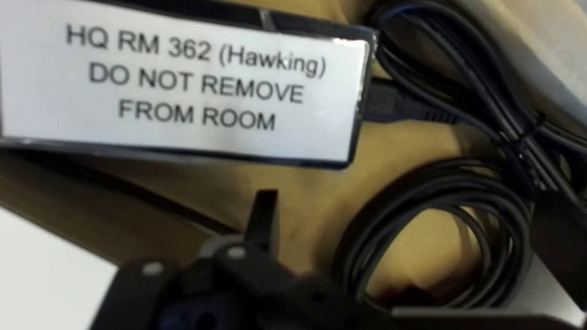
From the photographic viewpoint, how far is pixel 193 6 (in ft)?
0.429

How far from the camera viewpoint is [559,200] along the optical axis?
14.4cm

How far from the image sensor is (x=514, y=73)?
0.177 m

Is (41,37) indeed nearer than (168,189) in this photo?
Yes

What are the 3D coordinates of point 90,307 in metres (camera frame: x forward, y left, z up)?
(0.190, 0.080, -0.056)

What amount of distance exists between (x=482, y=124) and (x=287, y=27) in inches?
3.55

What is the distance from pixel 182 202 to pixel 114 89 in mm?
61

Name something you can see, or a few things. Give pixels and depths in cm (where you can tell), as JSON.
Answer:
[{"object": "coiled black cable", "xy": [360, 241]}, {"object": "white label", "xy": [179, 76], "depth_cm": 13.6}]

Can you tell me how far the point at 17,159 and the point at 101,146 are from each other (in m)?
0.040

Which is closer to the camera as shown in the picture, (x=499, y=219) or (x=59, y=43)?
(x=59, y=43)

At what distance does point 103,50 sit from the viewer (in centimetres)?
13.0

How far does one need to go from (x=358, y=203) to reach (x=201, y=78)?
0.297 ft

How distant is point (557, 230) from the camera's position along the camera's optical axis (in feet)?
0.463

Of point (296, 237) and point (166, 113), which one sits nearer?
point (166, 113)

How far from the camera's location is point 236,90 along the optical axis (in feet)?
0.461

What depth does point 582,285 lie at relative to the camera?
129 mm

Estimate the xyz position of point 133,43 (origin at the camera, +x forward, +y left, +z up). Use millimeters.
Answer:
(130, 44, 34)

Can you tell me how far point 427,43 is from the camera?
17.7 cm
